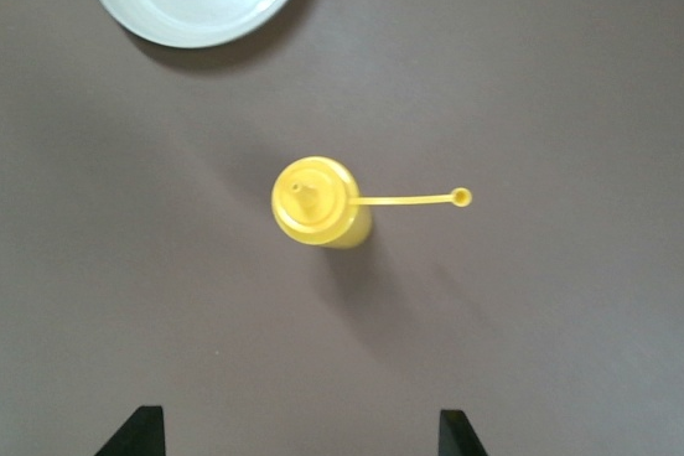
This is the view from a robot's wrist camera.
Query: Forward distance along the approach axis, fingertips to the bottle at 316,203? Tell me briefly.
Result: That'd be 3.5 inches.
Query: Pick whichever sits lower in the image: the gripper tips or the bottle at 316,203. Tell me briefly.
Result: In the image, the gripper tips appear lower than the bottle at 316,203.
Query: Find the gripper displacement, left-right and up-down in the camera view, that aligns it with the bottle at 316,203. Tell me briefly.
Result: 0.0 inches right and 2.8 inches up in the gripper's frame.
